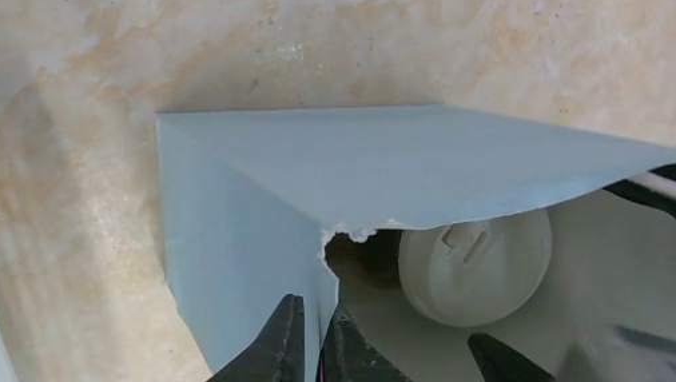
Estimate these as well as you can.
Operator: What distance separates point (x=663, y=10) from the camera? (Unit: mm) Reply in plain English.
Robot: Along the camera's viewing axis, point (x=663, y=10) is 507 millimeters out.
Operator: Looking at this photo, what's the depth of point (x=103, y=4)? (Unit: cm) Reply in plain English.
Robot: The range from the camera to point (x=103, y=4) is 31.9 centimeters.
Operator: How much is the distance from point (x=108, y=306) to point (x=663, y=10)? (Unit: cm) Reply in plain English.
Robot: Point (x=108, y=306) and point (x=663, y=10) are 49.9 centimeters apart.
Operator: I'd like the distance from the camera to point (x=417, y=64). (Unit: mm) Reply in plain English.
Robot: In camera coordinates, point (x=417, y=64) has a depth of 415 millimeters.
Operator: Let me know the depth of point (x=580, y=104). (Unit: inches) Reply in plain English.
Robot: From the viewpoint of this photo, point (x=580, y=104) is 19.3 inches away.
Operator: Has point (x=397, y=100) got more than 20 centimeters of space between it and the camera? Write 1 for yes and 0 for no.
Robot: 1
